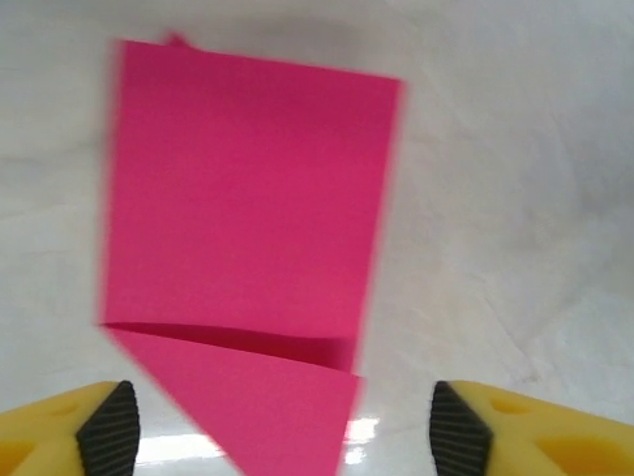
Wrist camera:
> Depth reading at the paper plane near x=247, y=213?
It's 182mm away.
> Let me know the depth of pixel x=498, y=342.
It's about 232mm away.
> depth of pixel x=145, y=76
165mm from the camera.
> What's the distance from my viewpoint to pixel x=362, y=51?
190mm from the camera.
